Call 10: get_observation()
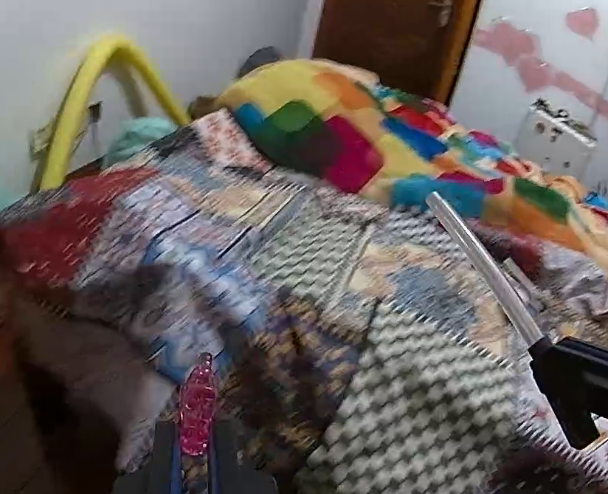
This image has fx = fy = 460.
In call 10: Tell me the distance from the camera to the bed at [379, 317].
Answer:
About 19.9 inches.
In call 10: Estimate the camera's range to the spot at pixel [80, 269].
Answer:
About 17.0 inches.
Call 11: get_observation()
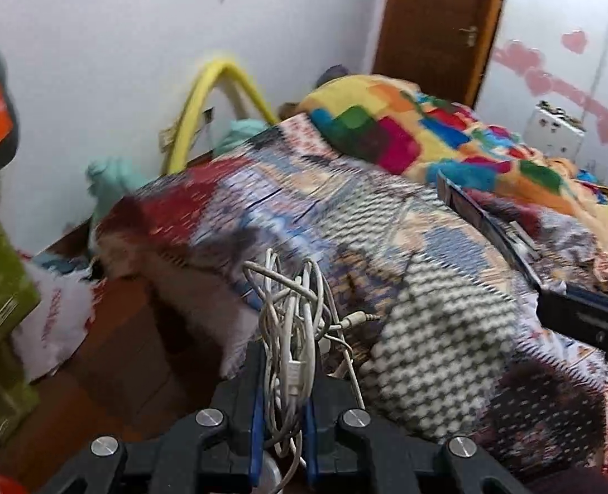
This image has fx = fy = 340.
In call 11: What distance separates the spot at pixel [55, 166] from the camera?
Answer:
About 33.1 inches.
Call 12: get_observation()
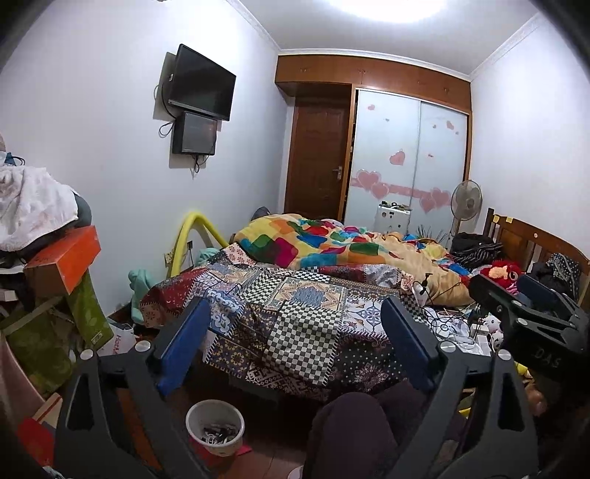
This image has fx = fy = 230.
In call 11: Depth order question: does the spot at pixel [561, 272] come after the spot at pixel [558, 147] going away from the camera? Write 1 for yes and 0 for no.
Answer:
0
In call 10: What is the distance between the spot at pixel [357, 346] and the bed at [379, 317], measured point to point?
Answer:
About 2.2 inches.
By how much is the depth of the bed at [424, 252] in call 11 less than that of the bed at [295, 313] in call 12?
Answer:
5.9 inches.
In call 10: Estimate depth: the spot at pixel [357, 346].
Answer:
About 18.3 inches.
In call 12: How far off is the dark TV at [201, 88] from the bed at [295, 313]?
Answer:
About 60.1 inches.
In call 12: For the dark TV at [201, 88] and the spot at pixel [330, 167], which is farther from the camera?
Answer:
The spot at pixel [330, 167].
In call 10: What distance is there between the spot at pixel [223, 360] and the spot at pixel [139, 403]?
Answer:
About 3.6 inches.
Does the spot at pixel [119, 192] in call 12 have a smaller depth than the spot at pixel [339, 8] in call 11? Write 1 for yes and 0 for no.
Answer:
1
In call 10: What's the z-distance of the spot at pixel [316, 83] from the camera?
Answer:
About 38.9 inches.
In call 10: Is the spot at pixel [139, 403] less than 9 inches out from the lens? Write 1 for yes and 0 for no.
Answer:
0
